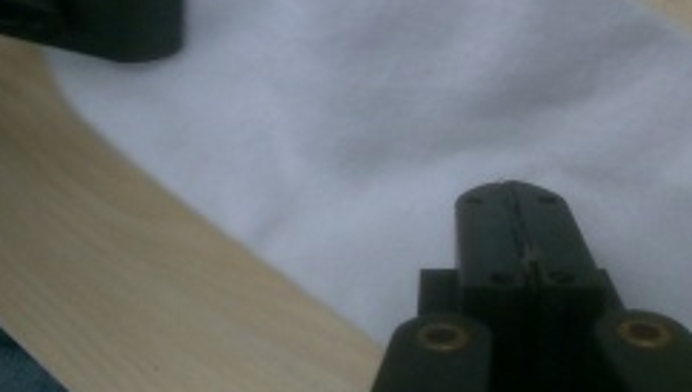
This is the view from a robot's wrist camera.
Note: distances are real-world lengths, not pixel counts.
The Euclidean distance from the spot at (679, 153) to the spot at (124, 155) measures six inches.
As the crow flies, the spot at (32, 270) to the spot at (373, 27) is five inches.
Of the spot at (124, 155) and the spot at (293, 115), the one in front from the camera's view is the spot at (293, 115).
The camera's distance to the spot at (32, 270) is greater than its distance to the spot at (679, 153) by three inches.
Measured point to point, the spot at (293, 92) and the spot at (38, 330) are four inches apart.
